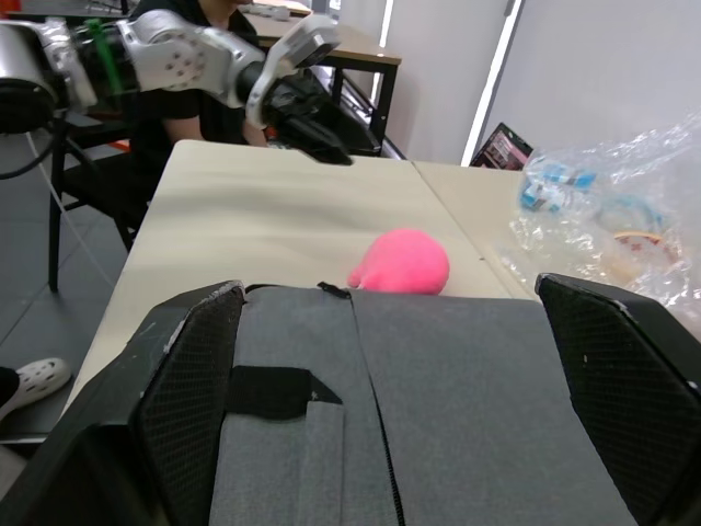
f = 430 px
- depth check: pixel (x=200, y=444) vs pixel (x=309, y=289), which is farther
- Comparing how far pixel (x=200, y=444) and pixel (x=309, y=289) are from the camera, the farther is pixel (x=309, y=289).
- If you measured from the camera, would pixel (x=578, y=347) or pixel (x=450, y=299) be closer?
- Measured from the camera, the closer of pixel (x=578, y=347) and pixel (x=450, y=299) is pixel (x=578, y=347).
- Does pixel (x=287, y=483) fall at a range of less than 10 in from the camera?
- yes
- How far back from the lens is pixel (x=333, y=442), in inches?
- Looking through the camera, pixel (x=333, y=442) is about 9.0 in away.
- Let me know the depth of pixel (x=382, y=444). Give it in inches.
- The distance from the camera to pixel (x=382, y=444) is 9.2 in.
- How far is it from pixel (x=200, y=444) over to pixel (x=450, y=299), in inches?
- Measured in 3D, the distance from pixel (x=200, y=444) to pixel (x=450, y=299) is 12.9 in.
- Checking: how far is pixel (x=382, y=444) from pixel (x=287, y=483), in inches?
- Measured in 3D, the distance from pixel (x=382, y=444) to pixel (x=287, y=483) is 2.2 in.
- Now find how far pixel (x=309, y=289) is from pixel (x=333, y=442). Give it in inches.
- The Euclidean distance from pixel (x=333, y=442) to pixel (x=309, y=289) measures 5.8 in.
